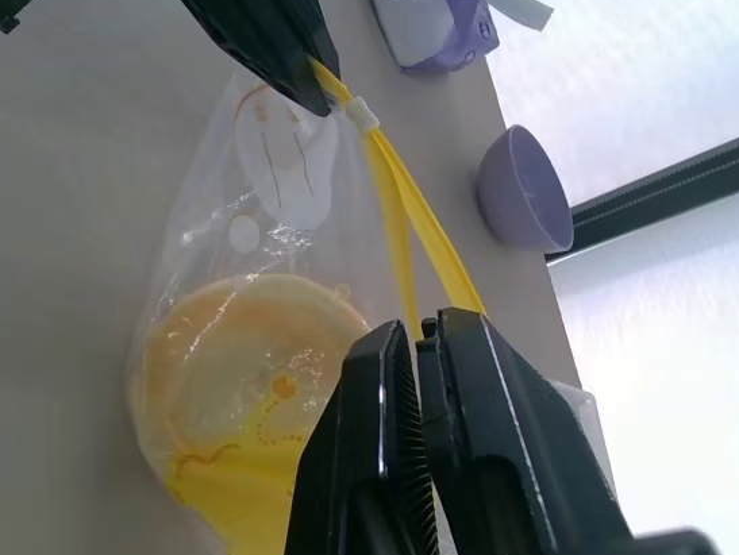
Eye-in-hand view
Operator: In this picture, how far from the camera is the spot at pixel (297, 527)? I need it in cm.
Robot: The spot at pixel (297, 527) sits about 6.3cm away.
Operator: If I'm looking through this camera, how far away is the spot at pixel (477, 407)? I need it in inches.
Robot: 2.6in, roughly.
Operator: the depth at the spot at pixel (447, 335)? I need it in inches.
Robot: I'd say 3.2in.
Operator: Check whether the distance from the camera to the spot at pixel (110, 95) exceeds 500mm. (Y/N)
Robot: N
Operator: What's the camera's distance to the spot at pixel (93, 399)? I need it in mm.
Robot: Around 183mm.
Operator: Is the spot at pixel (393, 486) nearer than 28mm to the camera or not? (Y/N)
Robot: N
